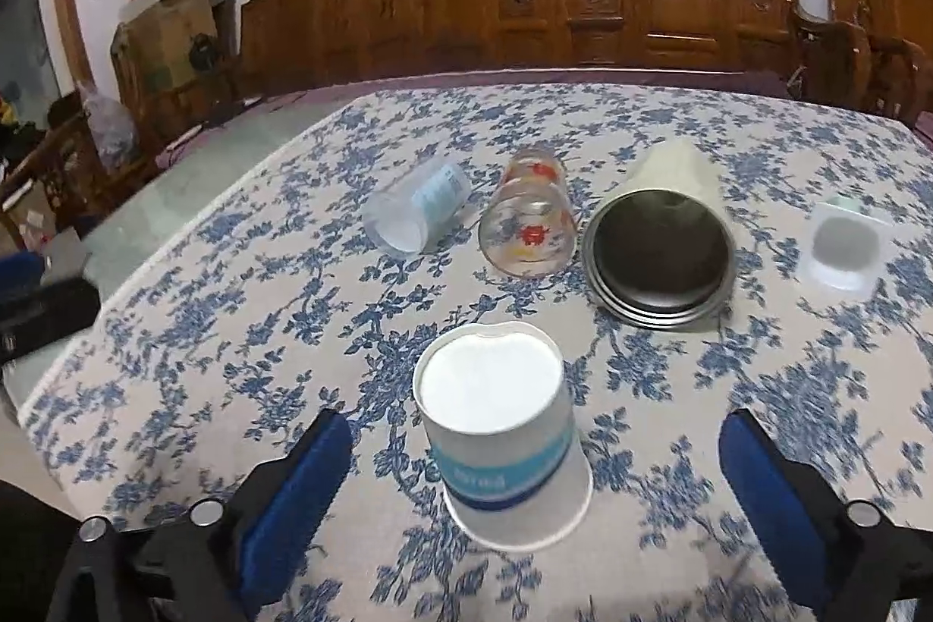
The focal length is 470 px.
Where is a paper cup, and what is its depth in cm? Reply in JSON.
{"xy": [501, 444], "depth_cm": 14.2}
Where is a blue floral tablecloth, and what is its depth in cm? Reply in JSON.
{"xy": [878, 397], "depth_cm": 21.5}
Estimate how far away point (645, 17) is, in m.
1.152
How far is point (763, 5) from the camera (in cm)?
102.7
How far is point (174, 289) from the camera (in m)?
0.370
